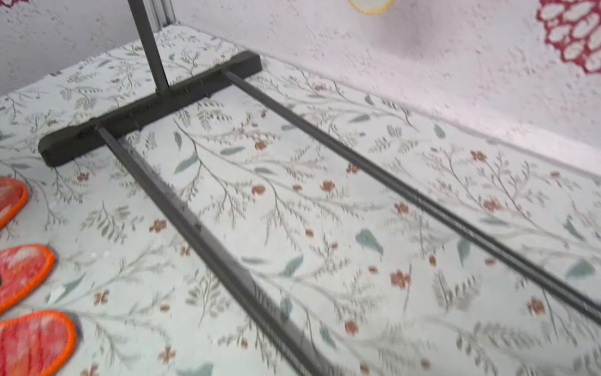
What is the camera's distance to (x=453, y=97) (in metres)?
0.49

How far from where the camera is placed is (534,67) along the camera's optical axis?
41.8cm

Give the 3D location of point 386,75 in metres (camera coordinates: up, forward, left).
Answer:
(0.153, 0.546, -0.128)

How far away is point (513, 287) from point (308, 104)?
33.3 cm

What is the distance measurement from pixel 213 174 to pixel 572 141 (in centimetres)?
42.5

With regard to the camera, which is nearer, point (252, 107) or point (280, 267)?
point (280, 267)

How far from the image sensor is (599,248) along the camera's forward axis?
0.32 m

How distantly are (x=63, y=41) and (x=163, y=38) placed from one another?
172mm

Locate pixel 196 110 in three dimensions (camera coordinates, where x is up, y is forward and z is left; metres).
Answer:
(0.098, 0.519, 0.144)

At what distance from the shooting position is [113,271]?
332 mm

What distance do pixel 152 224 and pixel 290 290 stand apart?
6.34 inches

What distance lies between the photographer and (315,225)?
14.17 inches

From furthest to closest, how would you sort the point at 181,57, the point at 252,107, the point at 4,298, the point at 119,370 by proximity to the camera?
the point at 181,57
the point at 252,107
the point at 4,298
the point at 119,370

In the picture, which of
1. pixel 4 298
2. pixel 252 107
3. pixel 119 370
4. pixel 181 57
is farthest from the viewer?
pixel 181 57

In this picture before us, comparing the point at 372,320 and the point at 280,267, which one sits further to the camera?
the point at 280,267

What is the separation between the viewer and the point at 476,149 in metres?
0.43

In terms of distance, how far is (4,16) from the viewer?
0.61 meters

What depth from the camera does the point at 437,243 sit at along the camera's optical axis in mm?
336

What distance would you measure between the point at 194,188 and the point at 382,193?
0.21 meters

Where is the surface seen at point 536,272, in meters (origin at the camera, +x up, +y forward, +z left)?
(-0.067, 0.298, -0.200)

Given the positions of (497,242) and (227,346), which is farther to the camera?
(497,242)

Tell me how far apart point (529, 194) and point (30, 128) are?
617mm

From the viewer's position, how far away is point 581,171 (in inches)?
16.29
